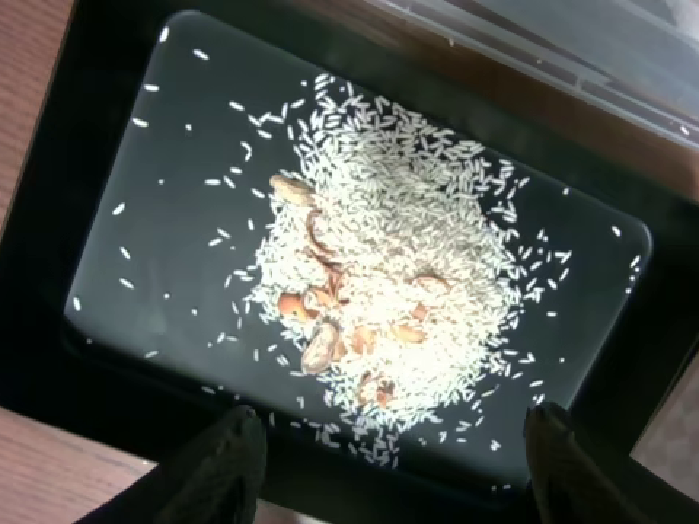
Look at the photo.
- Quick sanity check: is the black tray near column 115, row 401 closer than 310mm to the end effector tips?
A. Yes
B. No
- A. Yes
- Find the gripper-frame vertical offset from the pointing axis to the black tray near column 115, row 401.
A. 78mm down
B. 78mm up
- A. 78mm down
